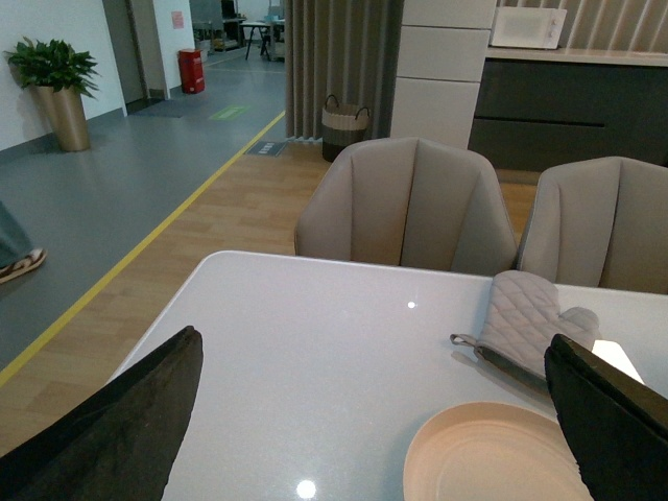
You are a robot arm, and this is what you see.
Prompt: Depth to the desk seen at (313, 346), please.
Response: 59.9 cm.

